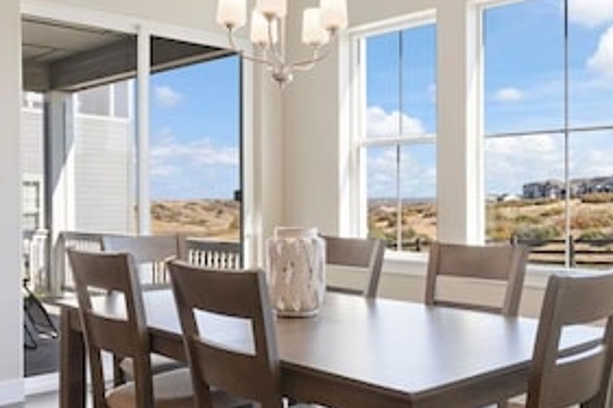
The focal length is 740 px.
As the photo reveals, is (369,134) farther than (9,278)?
Yes

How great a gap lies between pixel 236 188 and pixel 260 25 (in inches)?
105

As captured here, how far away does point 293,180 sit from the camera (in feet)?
18.2

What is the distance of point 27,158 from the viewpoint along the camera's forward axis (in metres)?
4.64

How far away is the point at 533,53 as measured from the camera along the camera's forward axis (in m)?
4.17

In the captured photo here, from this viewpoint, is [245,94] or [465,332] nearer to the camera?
[465,332]

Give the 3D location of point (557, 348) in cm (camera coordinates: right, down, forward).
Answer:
(61, 35, 175)

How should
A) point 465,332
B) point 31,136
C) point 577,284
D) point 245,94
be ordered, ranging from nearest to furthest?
point 577,284
point 465,332
point 31,136
point 245,94

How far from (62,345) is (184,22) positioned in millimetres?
2717

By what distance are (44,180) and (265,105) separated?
1.64 meters

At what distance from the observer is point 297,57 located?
18.1ft

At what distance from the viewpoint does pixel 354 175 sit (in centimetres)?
518

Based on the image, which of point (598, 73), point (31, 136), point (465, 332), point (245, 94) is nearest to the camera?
point (465, 332)

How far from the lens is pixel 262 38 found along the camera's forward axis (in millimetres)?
2867

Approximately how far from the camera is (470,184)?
4.37 m

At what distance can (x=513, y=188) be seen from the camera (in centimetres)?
425

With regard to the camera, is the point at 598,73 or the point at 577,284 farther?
the point at 598,73

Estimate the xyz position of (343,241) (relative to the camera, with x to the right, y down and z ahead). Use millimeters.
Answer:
(173, 169, 3330)

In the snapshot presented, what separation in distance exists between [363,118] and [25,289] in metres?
2.47

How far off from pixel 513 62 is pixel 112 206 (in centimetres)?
274

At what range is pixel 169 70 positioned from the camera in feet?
16.8

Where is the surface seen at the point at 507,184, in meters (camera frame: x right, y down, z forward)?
(1.19, -0.12, 4.28)

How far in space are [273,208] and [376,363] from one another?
3.75 meters
